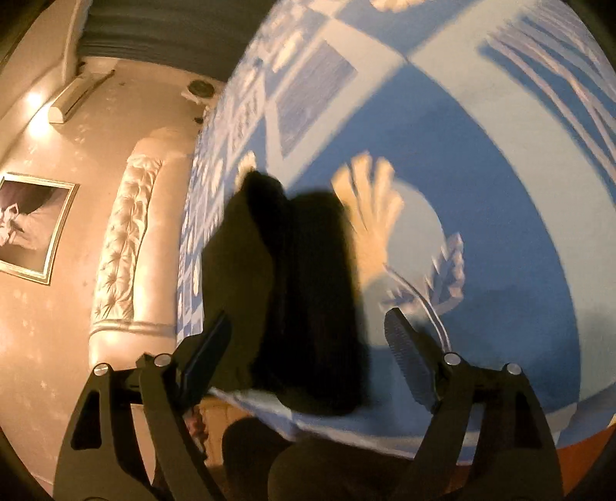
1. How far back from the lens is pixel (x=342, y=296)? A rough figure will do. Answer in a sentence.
The z-distance from the camera to pixel (x=342, y=296) is 15 centimeters.
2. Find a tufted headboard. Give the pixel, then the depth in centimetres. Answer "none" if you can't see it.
(x=126, y=239), 115 centimeters
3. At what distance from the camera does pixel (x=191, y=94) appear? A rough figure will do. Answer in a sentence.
Pixel (x=191, y=94) lies at roughly 197 centimeters from the camera.
